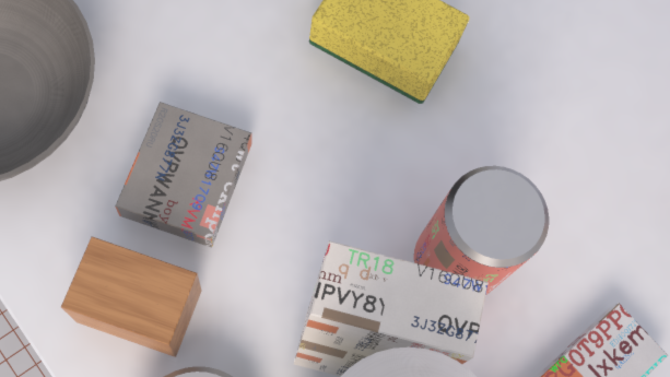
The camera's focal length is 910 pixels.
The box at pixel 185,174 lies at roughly 25.9 inches from the camera.
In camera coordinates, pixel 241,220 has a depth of 26.6 inches.
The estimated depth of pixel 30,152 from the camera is 26.1 inches.
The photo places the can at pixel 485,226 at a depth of 22.1 inches.
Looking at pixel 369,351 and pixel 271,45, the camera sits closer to pixel 369,351.
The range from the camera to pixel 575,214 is 27.6 inches.
